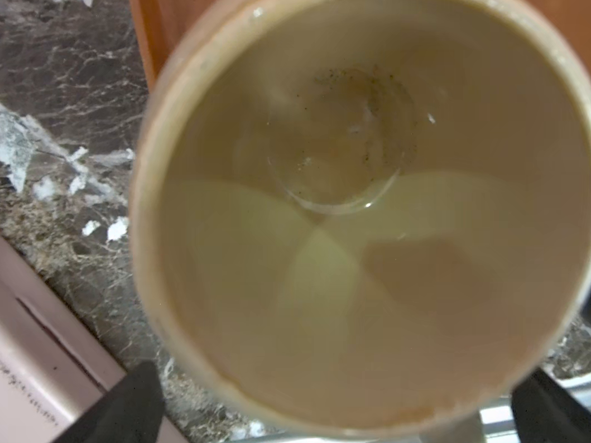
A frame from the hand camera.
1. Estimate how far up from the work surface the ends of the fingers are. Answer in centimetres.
About 7.5cm.
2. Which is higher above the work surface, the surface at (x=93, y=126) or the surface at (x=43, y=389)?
The surface at (x=43, y=389).
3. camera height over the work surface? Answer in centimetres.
About 15.1cm.
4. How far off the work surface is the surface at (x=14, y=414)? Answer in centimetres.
About 3.2cm.
